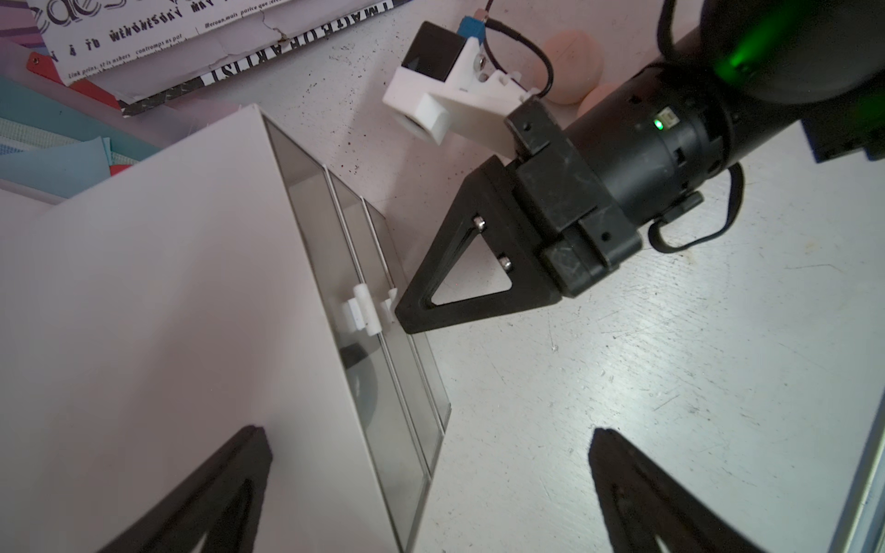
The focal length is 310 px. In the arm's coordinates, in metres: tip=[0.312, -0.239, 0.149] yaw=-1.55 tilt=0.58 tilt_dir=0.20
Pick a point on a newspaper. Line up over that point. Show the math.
Newspaper: pixel (97, 33)
Where the gripper would land: (465, 362)
Error right in the image ≈ -0.235 m
Error up in the image ≈ 0.208 m
Image right, in the arm's axes = (cos(yaw), sin(yaw)) = (cos(-1.55), sin(-1.55)) = (0.021, -1.000)
Image up, in the arm's axes = (-sin(yaw), cos(yaw)) = (1.000, 0.021)
Move = error right × image right + error up × image up = -0.235 × (0.021, -1.000) + 0.208 × (1.000, 0.021) = (0.203, 0.239) m
Target = tip + move = (0.312, -0.239) + (0.203, 0.239) = (0.515, 0.000) m
Distance to move = √(0.203² + 0.239²) = 0.314 m
Already lined up (within 0.02 m)? 0.314 ≥ 0.02, so no
